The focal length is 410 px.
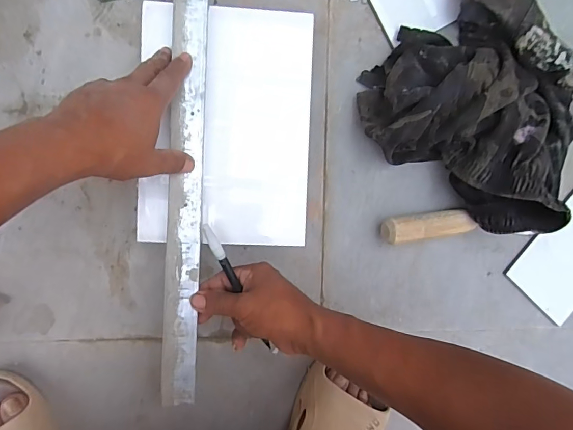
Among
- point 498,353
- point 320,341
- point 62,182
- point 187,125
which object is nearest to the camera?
point 62,182

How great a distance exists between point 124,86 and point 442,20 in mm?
403

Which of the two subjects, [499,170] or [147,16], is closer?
[147,16]

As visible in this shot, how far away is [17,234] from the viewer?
448 mm

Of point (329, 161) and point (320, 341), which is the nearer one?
point (320, 341)

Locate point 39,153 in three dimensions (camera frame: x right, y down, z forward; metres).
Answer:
(-0.166, -0.041, 0.263)

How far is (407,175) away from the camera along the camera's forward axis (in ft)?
1.752

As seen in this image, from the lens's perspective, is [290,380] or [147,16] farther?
[290,380]

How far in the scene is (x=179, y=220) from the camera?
40.8 cm

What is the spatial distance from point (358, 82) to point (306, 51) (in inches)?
3.96

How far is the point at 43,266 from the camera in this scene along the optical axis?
453 millimetres

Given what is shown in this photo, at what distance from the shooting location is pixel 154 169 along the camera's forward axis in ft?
1.147

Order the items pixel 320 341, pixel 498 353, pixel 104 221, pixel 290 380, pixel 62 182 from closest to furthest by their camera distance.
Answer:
pixel 62 182 → pixel 320 341 → pixel 104 221 → pixel 290 380 → pixel 498 353

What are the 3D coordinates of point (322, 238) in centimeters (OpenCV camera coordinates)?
(4.3, 3.0, 51.7)

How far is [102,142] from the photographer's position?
0.977 feet

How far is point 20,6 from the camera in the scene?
443 mm

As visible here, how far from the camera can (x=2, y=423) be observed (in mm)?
404

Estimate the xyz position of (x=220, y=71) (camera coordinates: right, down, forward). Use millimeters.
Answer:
(-72, -154, 437)

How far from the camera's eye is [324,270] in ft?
1.704

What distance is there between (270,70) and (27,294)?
37.5 centimetres

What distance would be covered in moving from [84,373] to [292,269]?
0.277m

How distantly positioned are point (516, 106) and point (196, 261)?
38.8cm

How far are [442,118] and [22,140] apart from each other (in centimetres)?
41.3
